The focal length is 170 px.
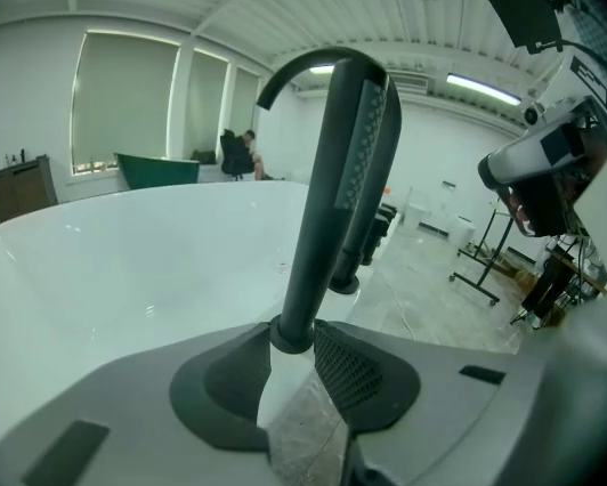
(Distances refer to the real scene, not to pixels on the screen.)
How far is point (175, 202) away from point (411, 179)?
4.140 meters

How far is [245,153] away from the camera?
9.146 ft

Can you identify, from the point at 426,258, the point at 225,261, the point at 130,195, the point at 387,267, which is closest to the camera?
the point at 130,195

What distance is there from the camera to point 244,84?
8.670 feet

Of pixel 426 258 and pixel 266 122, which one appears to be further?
pixel 266 122

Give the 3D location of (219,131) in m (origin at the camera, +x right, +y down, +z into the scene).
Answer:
(-1.641, -2.233, 2.817)

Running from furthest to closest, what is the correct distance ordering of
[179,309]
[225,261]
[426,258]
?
[426,258] → [225,261] → [179,309]

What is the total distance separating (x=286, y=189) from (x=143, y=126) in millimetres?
2857

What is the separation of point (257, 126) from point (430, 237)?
14.025 ft

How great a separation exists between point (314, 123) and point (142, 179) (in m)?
4.090

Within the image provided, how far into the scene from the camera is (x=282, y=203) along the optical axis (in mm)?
1090

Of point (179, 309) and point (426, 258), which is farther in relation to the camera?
point (426, 258)

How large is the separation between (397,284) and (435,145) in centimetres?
327.4

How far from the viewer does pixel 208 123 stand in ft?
8.438

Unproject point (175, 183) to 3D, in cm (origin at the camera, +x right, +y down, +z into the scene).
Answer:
(-183.4, -85.8, 200.6)

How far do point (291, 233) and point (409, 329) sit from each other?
1072 mm

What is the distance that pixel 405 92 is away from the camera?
246.0 centimetres

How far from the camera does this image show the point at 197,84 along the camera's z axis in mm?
2022

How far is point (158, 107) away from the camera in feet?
5.688

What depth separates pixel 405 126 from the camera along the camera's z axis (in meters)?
2.960

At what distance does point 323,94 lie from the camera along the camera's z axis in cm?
338.5

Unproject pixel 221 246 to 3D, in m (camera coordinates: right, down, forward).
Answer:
(-0.397, 0.022, 0.787)

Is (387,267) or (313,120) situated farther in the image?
(313,120)
